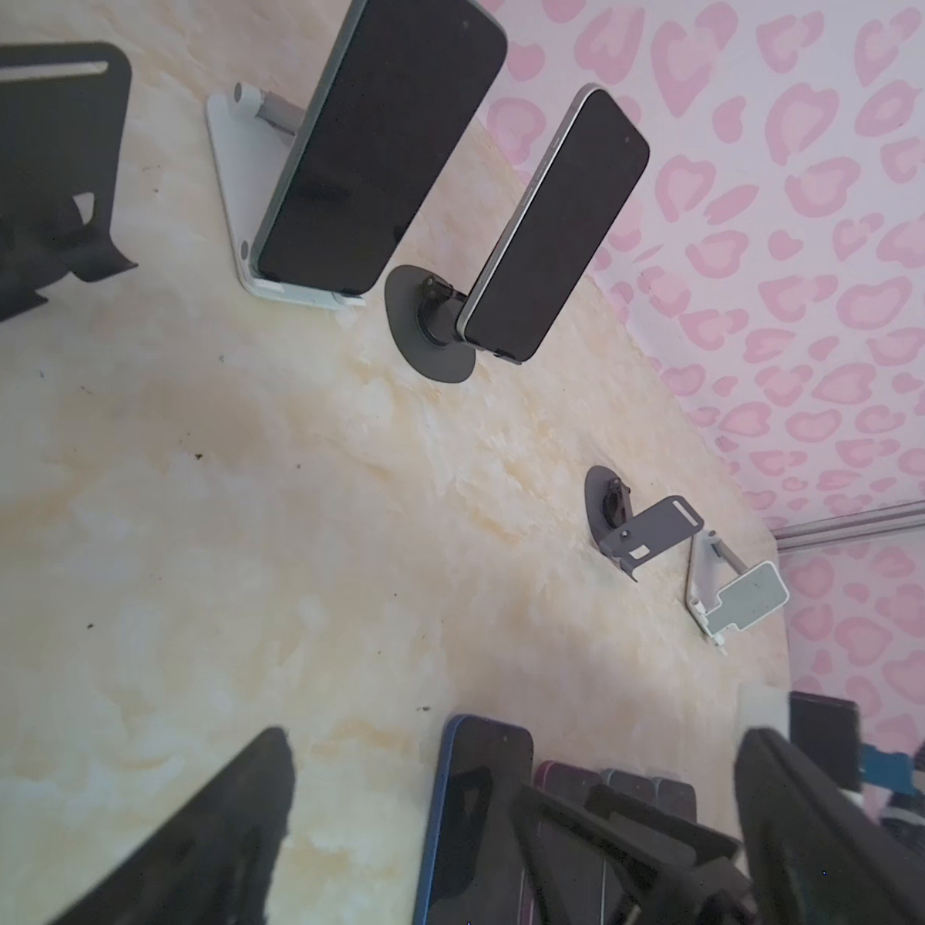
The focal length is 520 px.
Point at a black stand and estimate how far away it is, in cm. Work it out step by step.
Position in the image: (628, 537)
Endpoints: (600, 466), (663, 551)
Apparent size = √((663 − 600)² + (551 − 466)²) = 106 px
True size ≈ 9.7 cm
Depth = focal length × true size ÷ apparent size = 520 × 9.7 ÷ 106 = 47.6 cm
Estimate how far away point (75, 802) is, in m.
0.18
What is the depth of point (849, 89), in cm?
46.0
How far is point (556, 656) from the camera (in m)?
0.39
